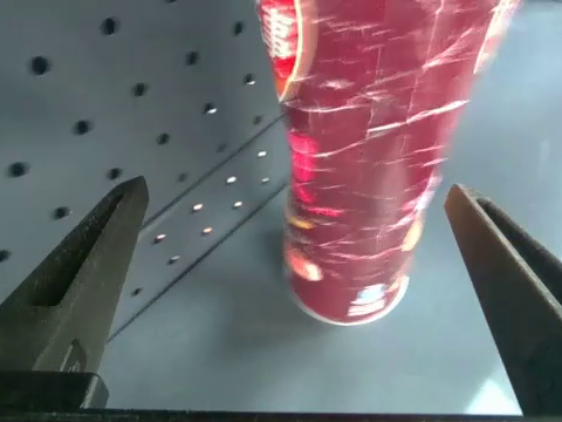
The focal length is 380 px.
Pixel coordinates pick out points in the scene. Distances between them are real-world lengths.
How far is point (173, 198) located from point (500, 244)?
144 mm

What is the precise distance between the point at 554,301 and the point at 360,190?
6.7cm

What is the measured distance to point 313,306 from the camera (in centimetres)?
20.0

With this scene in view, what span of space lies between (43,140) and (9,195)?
0.02 meters

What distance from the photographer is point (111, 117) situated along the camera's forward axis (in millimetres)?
144

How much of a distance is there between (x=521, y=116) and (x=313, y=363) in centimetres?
25.1

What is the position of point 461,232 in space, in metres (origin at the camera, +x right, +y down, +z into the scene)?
(0.054, 0.006, 0.117)

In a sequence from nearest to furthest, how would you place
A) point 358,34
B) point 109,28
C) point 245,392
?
point 358,34
point 109,28
point 245,392

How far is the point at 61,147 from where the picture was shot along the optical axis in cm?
13.5

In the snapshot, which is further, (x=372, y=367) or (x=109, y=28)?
(x=372, y=367)

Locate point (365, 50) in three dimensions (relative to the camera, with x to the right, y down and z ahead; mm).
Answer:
(21, -40, 98)

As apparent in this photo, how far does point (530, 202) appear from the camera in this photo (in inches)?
10.14

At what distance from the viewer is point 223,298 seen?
0.22 meters

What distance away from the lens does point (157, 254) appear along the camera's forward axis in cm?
20.5

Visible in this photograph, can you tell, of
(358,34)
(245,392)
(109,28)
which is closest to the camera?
(358,34)

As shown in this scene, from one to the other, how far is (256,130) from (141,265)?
9.5 cm

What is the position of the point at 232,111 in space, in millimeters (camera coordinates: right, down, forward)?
(-24, -49, 191)

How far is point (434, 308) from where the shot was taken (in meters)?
0.21

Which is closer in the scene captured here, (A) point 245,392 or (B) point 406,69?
(B) point 406,69

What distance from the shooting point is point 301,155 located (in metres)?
0.14

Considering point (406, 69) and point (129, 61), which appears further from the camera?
point (129, 61)

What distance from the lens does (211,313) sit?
218 mm
